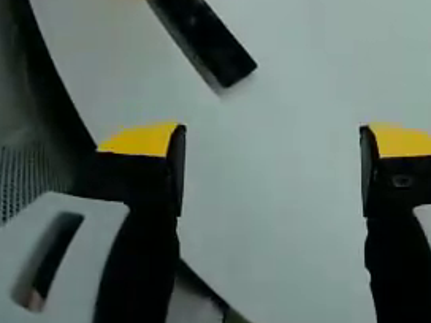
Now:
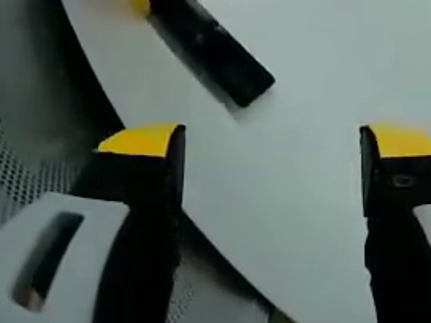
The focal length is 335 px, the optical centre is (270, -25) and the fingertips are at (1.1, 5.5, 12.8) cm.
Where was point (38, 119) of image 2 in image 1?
[0, 110]
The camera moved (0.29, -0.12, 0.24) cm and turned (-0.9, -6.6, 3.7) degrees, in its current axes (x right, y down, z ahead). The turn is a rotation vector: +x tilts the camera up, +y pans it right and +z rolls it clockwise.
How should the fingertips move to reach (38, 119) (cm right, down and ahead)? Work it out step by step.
Same point in image 1: (0, 110)
Lens distortion: too large to triangulate
Depth by eye ≈ 18.2 cm
Right of the camera ≈ -16.7 cm
Down from the camera ≈ 10.4 cm
From the fingertips = (right, down, depth) - fingertips = (-16.7, 10.4, 18.2) - (1.1, 5.5, 12.8) = (-17.8, 4.9, 5.4) cm
If I closed now, would that point be between the fingertips? no
